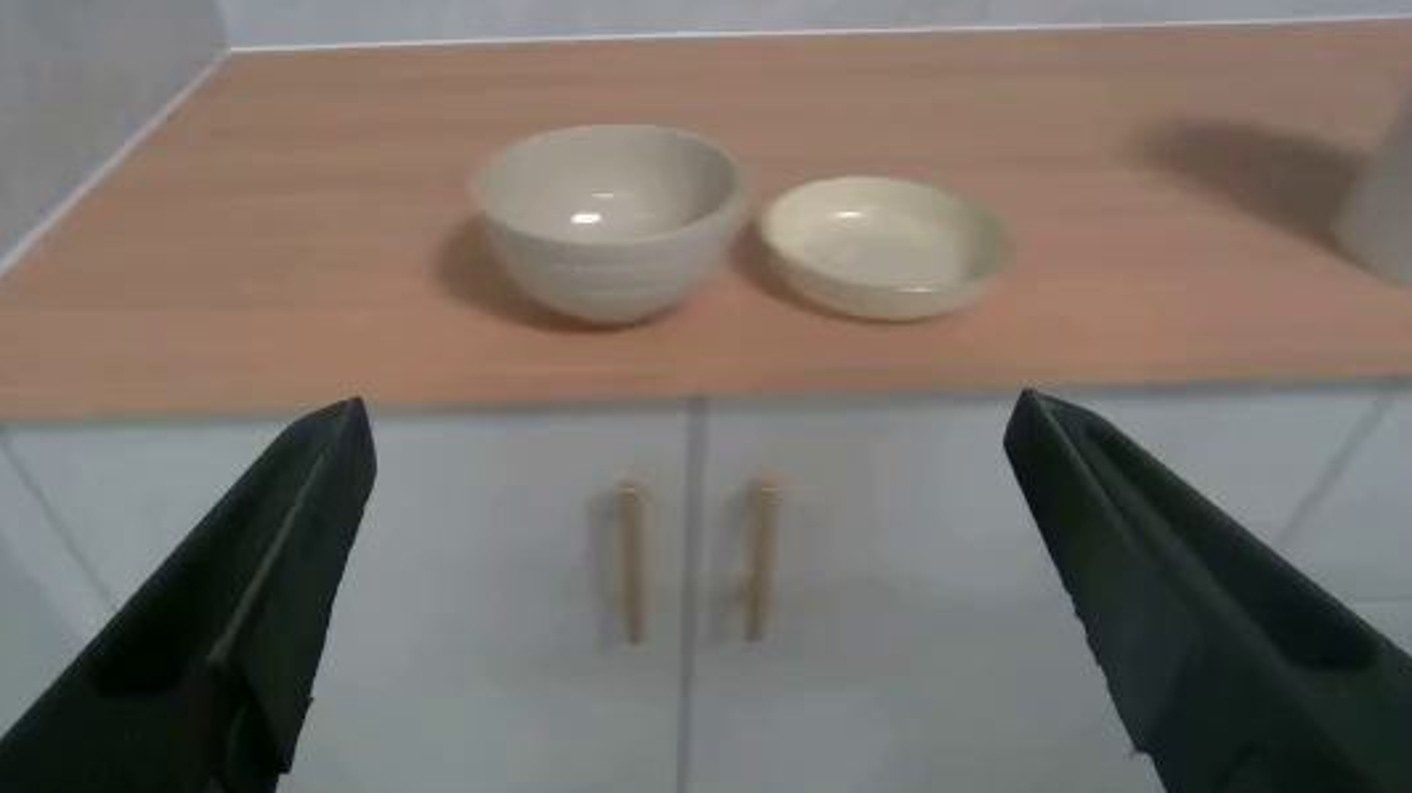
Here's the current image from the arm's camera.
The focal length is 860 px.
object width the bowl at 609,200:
12.2 cm
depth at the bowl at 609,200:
50.1 cm
